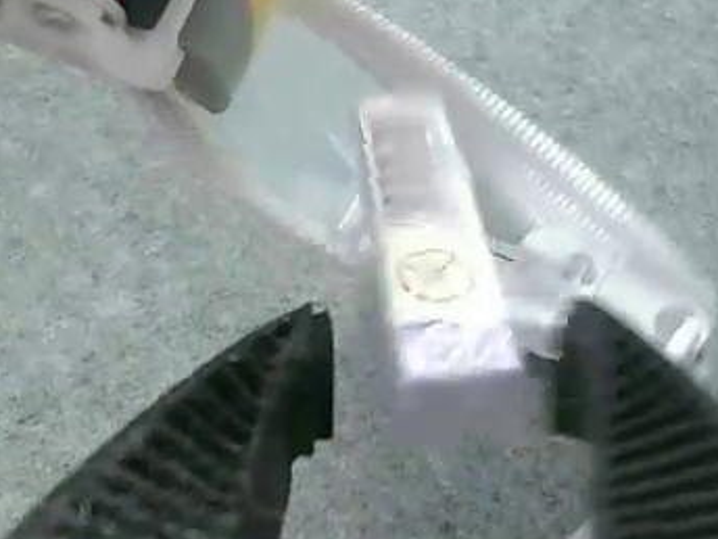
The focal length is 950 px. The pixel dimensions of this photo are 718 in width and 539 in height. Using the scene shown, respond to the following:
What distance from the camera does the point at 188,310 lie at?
35.1 cm

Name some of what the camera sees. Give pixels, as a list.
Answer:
- pale rectangular eraser block [431,272]

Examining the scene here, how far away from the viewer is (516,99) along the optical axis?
398mm

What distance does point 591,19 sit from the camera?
0.420 metres

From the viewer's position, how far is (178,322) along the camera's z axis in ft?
1.143

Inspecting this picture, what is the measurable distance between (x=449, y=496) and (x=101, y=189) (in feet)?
0.585

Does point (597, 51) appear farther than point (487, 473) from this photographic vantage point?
Yes

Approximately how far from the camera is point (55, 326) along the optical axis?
1.142 feet

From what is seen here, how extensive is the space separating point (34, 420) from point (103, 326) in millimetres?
38

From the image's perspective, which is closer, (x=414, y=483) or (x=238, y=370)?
(x=238, y=370)

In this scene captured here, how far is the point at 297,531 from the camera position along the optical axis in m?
0.312

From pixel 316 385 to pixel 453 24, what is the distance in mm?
325

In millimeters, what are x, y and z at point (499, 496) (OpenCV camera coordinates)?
(46, 73, 316)

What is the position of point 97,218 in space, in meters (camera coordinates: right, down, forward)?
(-0.100, -0.020, 0.371)

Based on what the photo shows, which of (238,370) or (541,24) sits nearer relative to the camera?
(238,370)

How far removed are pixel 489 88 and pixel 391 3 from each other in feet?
0.217

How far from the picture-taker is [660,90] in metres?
0.399

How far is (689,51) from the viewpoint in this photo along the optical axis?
410 millimetres
